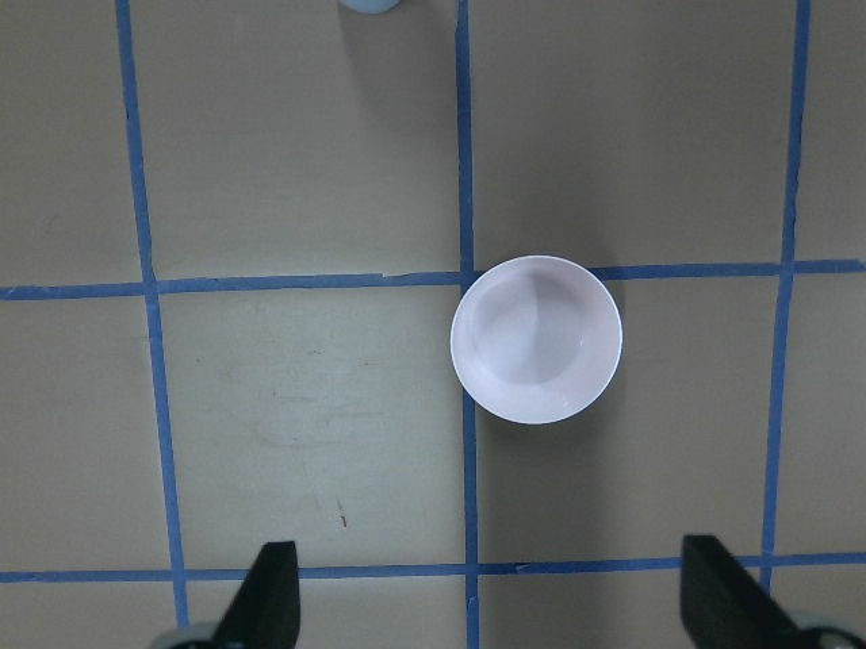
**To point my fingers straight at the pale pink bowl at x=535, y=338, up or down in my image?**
up

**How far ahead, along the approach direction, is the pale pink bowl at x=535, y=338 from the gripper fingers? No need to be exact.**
approx. 32 cm

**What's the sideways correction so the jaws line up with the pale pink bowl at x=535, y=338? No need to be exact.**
6 cm right

